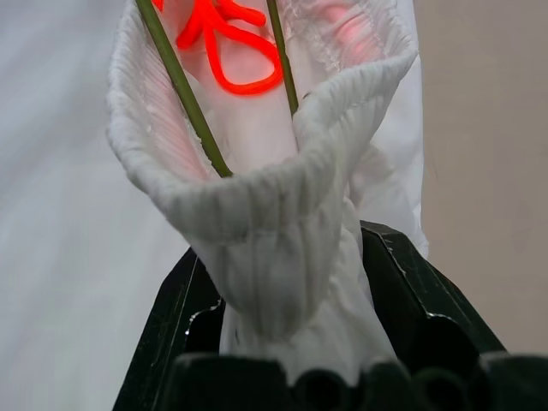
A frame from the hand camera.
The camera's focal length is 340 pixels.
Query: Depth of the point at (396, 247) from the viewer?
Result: 69 millimeters
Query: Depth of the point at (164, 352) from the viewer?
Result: 57 millimeters
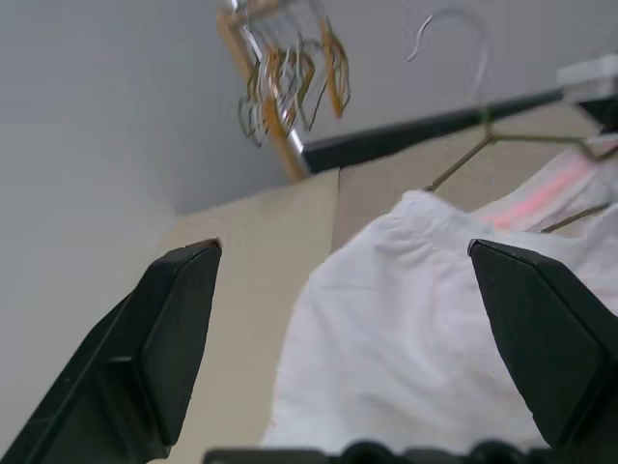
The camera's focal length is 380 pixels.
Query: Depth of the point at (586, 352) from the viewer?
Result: 64 millimeters
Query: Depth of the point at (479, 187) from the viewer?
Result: 537 millimeters
